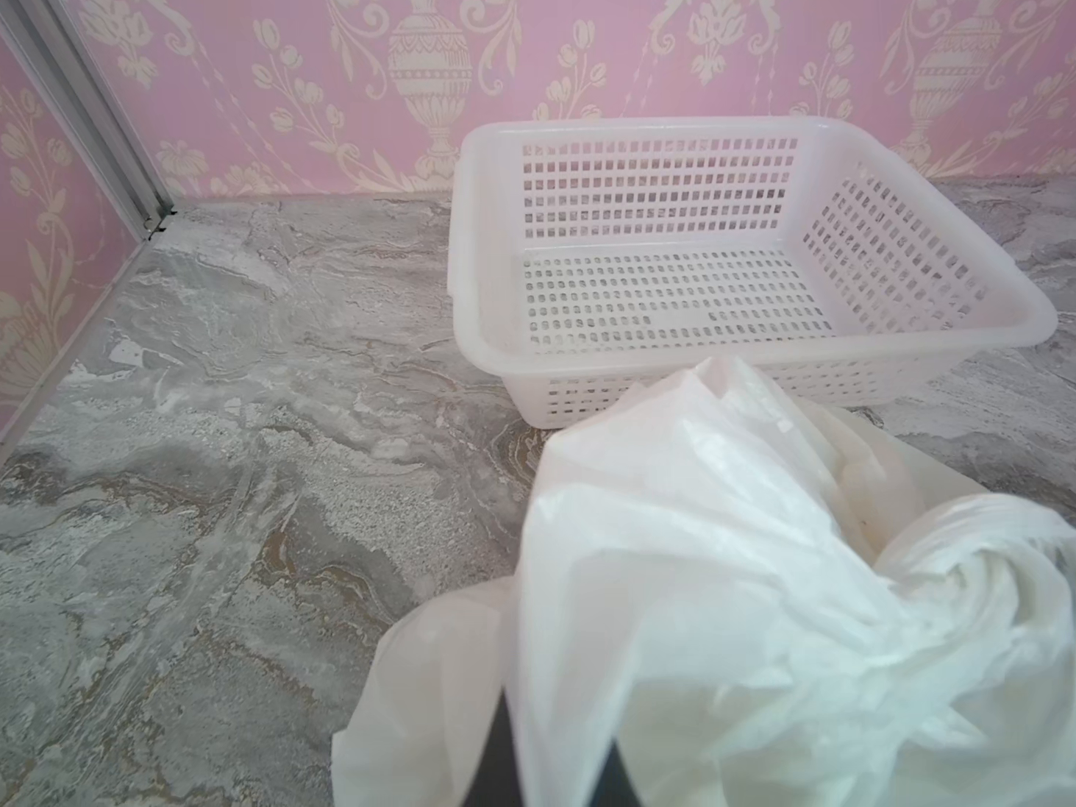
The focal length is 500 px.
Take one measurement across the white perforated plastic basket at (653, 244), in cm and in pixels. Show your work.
Physical size ≈ 35.8 cm
Edge pixels: (448, 277), (1011, 259)
Apparent size = sqrt((1011 - 448)^2 + (277 - 259)^2) = 563 px
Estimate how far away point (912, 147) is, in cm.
60.0
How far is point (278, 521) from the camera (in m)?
0.305
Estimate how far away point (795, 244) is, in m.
0.485
